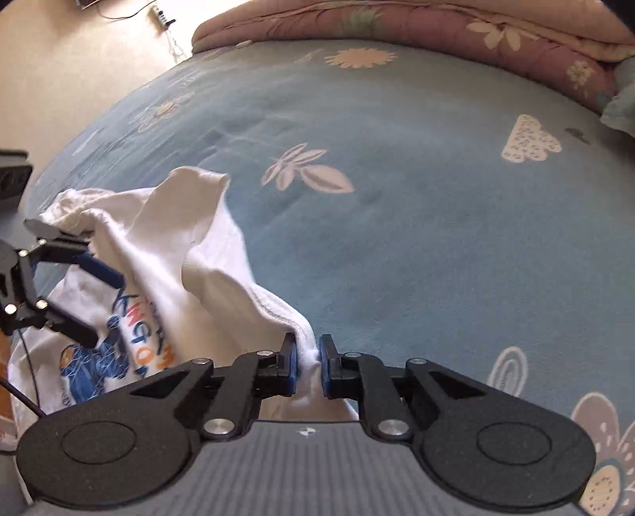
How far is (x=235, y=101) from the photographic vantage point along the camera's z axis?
18.69 inches

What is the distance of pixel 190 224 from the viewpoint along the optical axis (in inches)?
11.95

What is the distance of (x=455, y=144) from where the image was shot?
0.895 ft

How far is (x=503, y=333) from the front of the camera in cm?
16.8

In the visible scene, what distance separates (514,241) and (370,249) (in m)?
0.124

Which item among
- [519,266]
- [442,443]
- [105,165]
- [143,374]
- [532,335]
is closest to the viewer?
[442,443]

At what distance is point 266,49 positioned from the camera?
0.691 meters

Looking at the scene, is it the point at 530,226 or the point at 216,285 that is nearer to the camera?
the point at 216,285

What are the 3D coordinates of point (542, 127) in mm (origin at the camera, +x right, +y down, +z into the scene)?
(308, -192, 261)

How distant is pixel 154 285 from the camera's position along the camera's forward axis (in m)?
0.259

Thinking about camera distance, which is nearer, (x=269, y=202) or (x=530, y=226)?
(x=530, y=226)

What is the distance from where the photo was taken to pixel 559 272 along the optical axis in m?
0.173

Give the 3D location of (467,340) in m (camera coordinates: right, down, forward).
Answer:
(0.106, 0.045, 0.173)

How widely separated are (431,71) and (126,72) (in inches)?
72.25

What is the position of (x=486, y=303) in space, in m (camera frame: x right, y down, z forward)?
(0.126, 0.021, 0.182)

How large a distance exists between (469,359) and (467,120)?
29.4 cm

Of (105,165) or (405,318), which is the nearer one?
(405,318)

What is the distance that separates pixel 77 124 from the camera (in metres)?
1.217

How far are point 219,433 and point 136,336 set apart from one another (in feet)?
0.758

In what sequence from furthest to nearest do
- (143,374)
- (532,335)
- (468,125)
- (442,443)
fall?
(468,125) → (143,374) → (532,335) → (442,443)

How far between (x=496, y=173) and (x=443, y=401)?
0.268 metres

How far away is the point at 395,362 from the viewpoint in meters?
0.179

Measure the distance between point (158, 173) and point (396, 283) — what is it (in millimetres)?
392
